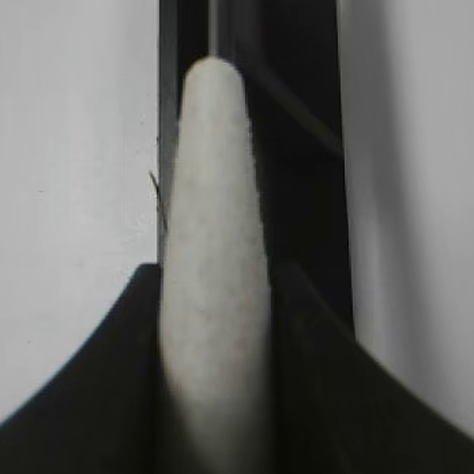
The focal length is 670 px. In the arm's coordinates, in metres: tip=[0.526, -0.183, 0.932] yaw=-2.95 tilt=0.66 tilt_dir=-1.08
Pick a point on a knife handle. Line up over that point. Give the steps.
Knife handle: pixel (217, 244)
Where the gripper would land: (219, 316)
Offset right in the image ≈ 0.005 m
Offset up in the image ≈ 0.011 m
Image right, in the arm's axes = (cos(yaw), sin(yaw)) = (cos(-2.95), sin(-2.95)) = (-0.982, -0.190)
Image up, in the arm's axes = (-sin(yaw), cos(yaw)) = (0.190, -0.982)
Move = offset right × image right + offset up × image up = 0.005 × (-0.982, -0.190) + 0.011 × (0.190, -0.982) = (-0.003, -0.012) m
Target = tip + move = (0.526, -0.183) + (-0.003, -0.012) = (0.523, -0.195) m
Length of the move = √((-0.003)² + (-0.012)²) = 0.012 m
Already lined up (within 0.02 m)? 0.012 < 0.02, so yes
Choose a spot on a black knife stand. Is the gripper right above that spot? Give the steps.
Black knife stand: pixel (298, 79)
Where the gripper would land: (219, 316)
Offset right in the image ≈ 0.004 m
Offset up in the image ≈ 0.098 m
Image right, in the arm's axes = (cos(yaw), sin(yaw)) = (cos(-2.95), sin(-2.95)) = (-0.982, -0.190)
Image up, in the arm's axes = (-sin(yaw), cos(yaw)) = (0.190, -0.982)
Move = offset right × image right + offset up × image up = 0.004 × (-0.982, -0.190) + 0.098 × (0.190, -0.982) = (0.015, -0.097) m
Target = tip + move = (0.526, -0.183) + (0.015, -0.097) = (0.541, -0.280) m
Length of the move = √(0.015² + (-0.097)²) = 0.098 m
Lined up (within 0.02 m)? 0.098 ≥ 0.02, so no
